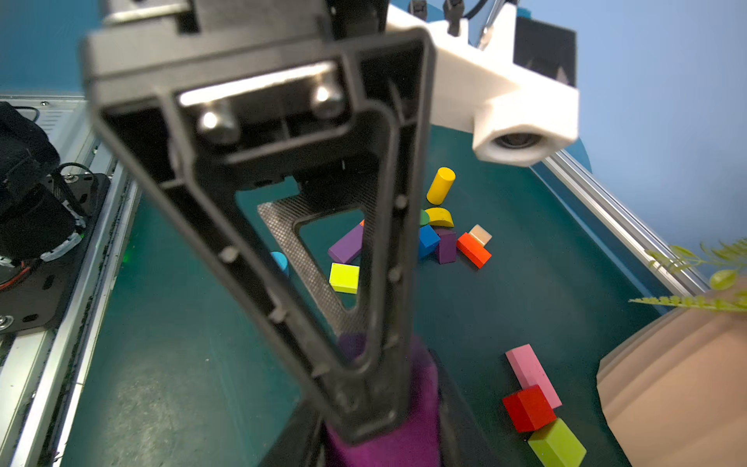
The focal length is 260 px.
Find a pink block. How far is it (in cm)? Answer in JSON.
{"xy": [531, 372], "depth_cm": 30.7}
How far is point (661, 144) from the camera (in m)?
0.42
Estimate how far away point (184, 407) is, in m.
0.24
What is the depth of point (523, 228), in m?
0.48
